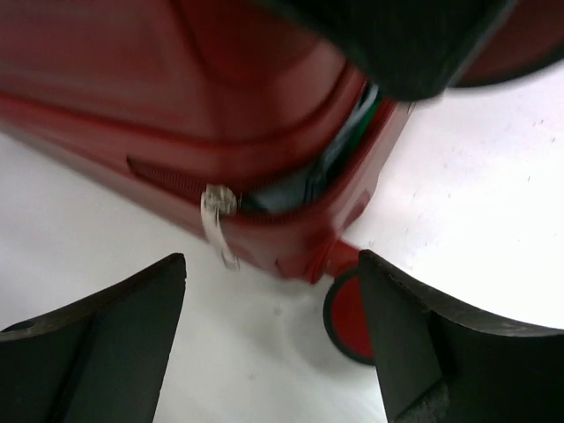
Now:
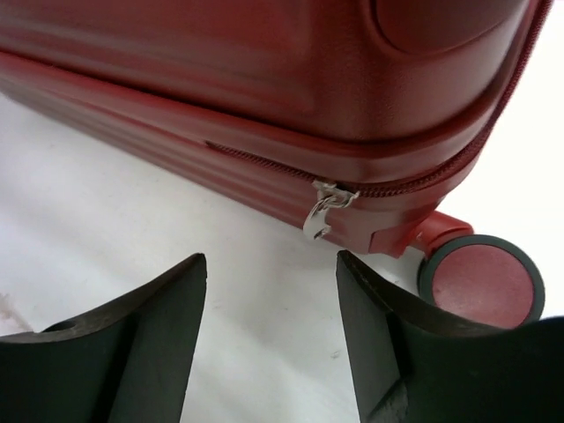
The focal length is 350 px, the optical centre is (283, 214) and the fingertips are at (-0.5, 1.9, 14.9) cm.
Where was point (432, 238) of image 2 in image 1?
[337, 266]
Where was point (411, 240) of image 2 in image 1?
[322, 268]
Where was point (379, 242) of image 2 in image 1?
[289, 270]
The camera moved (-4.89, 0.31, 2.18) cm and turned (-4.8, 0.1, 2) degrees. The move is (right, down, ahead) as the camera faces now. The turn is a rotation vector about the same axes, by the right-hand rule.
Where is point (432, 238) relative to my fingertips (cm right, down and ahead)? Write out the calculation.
In image 1: (337, 266)
Lens distortion: small
Without the rotation = (337, 266) rotated by (4.8, -0.1, -2) degrees = (337, 234)
Parallax in x = 337 - 432 = -95 px
Pixels from centre = 337 - 283 = 54 px
Depth = (focal length · move right - pixels from centre · move ahead) / parallax = (350 · (-4.89) - 54 · 2.18) / (-95) = (-1711.5 - 117.72) / (-95) = -1829.22 / (-95) = 19.3 cm
Right of the camera = (x - centre x) · depth / focal length = (432 - 283) · 19.3 / 350 = 8.2 cm
Down from the camera = (y - centre y) · depth / focal length = (238 - 214) · 19.3 / 350 = 1.3 cm
Offset = (right, down, depth) - fingertips = (8.2, 1.3, 19.3) - (-0.5, 1.9, 14.9) = (8.7, -0.6, 4.4) cm
Between the fingers? no
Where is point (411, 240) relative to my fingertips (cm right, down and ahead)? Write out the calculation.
In image 1: (322, 268)
Lens distortion: small
Without the rotation = (322, 268) rotated by (4.8, -0.1, -2) degrees = (322, 237)
Parallax in x = 322 - 411 = -89 px
Pixels from centre = 322 - 283 = 39 px
Depth = (focal length · move right - pixels from centre · move ahead) / parallax = (350 · (-4.89) - 39 · 2.18) / (-89) = (-1711.5 - 85.02) / (-89) = -1796.52 / (-89) = 20.2 cm
Right of the camera = (x - centre x) · depth / focal length = (411 - 283) · 20.2 / 350 = 7.4 cm
Down from the camera = (y - centre y) · depth / focal length = (240 - 214) · 20.2 / 350 = 1.5 cm
Offset = (right, down, depth) - fingertips = (7.4, 1.5, 20.2) - (-0.5, 1.9, 14.9) = (7.9, -0.4, 5.3) cm
Between the fingers? no
